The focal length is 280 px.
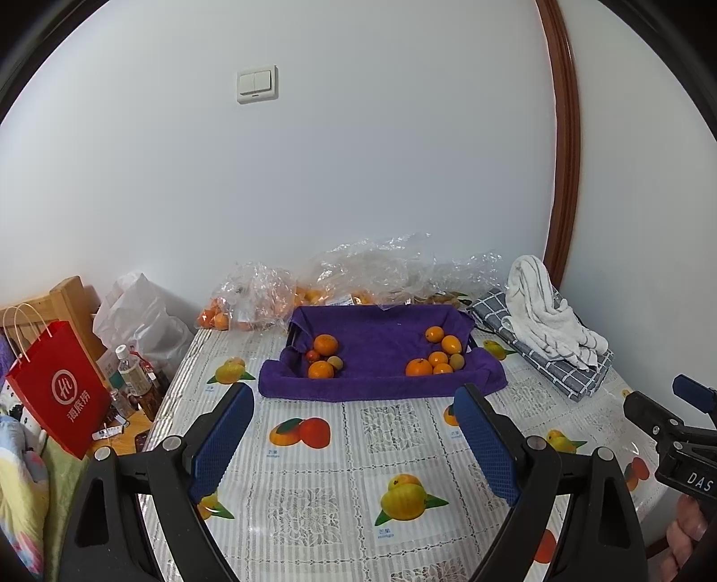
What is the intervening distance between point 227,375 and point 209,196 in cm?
39.5

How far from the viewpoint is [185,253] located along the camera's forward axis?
1.897 ft

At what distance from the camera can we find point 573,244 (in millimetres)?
592

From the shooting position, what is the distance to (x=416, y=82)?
43.8 centimetres

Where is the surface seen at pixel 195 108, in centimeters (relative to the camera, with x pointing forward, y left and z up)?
(40.8, 35.2, 44.9)

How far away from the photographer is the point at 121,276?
0.572 metres

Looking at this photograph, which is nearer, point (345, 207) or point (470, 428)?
point (470, 428)

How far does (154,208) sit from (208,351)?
0.386 meters

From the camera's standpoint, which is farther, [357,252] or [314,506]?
[357,252]

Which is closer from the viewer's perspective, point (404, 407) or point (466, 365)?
point (404, 407)

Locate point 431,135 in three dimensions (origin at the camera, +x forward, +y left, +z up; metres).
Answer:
(0.507, -0.173, 0.392)

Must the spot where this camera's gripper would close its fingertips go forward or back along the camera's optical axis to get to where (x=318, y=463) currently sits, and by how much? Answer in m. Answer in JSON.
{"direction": "forward", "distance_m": 0.173}

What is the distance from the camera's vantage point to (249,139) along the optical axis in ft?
1.551

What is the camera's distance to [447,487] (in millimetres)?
267

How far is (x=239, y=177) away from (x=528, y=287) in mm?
651

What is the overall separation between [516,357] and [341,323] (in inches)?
14.06

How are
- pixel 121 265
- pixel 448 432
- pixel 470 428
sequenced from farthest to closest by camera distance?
1. pixel 121 265
2. pixel 448 432
3. pixel 470 428

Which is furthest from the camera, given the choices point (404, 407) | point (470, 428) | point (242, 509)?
point (404, 407)

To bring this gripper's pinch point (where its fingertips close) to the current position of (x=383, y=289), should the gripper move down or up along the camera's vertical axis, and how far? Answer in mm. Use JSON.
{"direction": "up", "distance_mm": 80}

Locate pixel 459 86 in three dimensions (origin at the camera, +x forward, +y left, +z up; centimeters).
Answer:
(44.2, -24.3, 51.8)

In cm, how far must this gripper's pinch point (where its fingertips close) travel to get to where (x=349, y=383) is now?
26.1

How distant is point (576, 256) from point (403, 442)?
2.329 feet

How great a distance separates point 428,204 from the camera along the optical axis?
0.589 metres

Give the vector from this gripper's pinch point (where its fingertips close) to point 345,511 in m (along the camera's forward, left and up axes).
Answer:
(0.116, 0.010, -0.188)

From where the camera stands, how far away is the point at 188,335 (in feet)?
2.042

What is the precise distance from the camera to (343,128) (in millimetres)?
487

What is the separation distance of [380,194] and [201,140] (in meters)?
0.428
